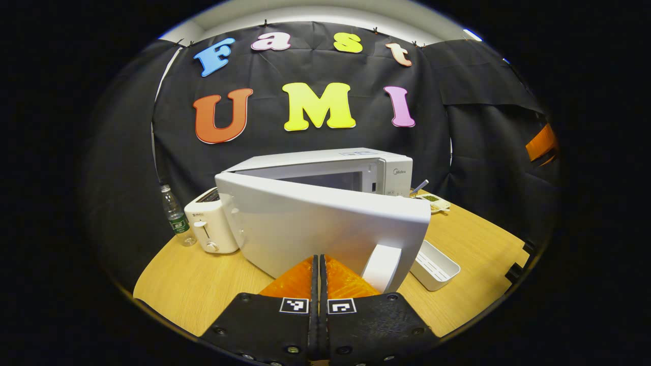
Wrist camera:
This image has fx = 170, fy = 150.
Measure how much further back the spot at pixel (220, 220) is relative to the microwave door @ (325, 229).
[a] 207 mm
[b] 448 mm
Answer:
a
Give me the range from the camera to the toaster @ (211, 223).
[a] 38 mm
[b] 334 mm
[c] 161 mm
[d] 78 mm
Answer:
b
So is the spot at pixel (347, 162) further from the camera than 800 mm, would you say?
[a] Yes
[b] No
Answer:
b
